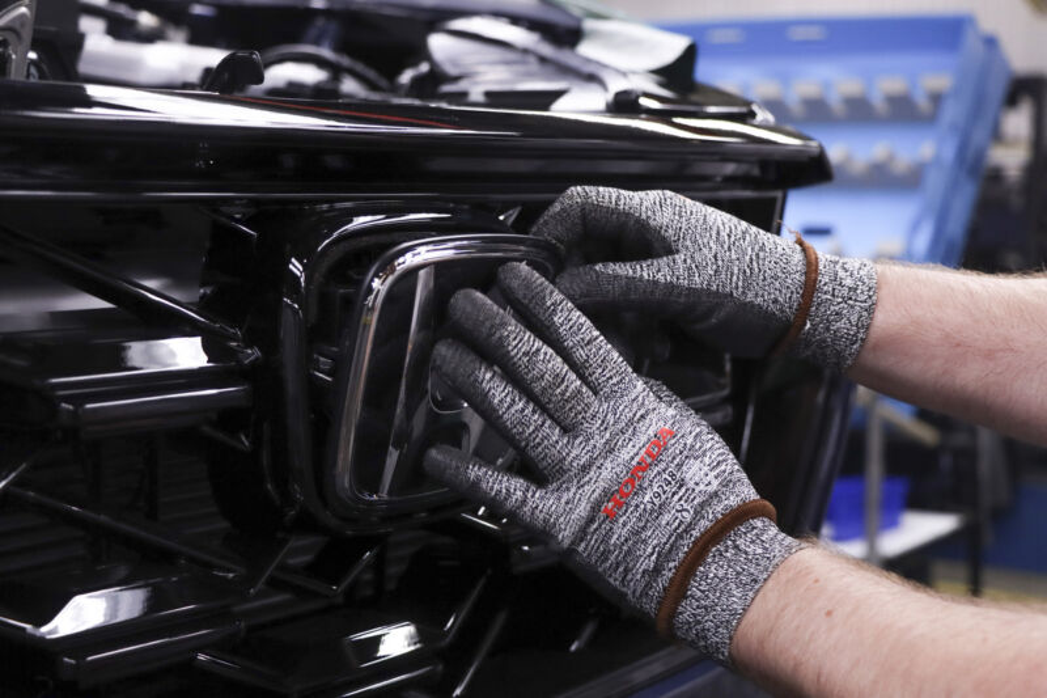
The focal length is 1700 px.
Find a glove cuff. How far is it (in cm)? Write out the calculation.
Pixel: (729, 584)
Endpoints: (689, 643), (772, 523)
Size in the image = sqrt((772 - 689)**2 + (643 - 523)**2) = 146 px
Physical size ~ 7.6 cm
Distance from the camera = focal length * physical size / size in the image = 1700 * 7.6 / 146 = 88.5 cm
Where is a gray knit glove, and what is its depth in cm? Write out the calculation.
Pixel: (606, 464)
Endpoints: (453, 299), (747, 605)
Size in the image = sqrt((747 - 453)**2 + (605 - 299)**2) = 424 px
Physical size ~ 21.8 cm
Distance from the camera = focal length * physical size / size in the image = 1700 * 21.8 / 424 = 87.4 cm
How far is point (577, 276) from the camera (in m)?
0.905
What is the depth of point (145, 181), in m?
0.788
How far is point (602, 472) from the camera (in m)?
0.874
